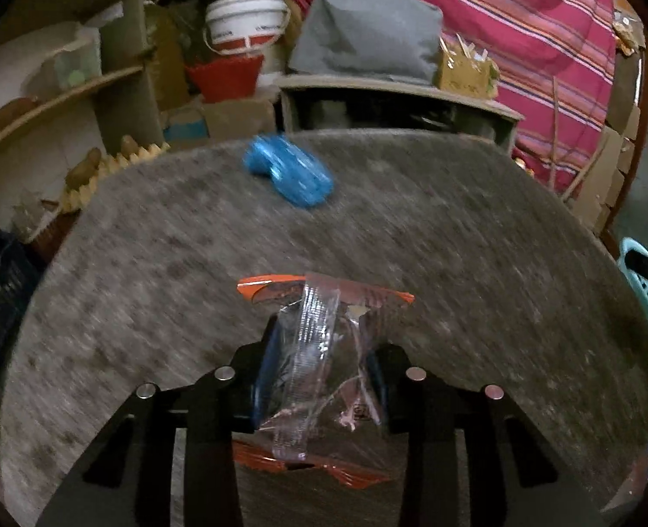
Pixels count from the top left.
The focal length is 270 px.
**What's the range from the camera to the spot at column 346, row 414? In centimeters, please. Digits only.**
8.0

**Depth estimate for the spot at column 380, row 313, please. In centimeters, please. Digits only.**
10.4

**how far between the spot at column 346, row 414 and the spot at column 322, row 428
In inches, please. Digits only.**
0.4

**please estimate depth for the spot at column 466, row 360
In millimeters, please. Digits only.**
147

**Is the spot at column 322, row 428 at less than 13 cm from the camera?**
yes

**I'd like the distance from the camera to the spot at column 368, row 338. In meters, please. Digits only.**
0.096

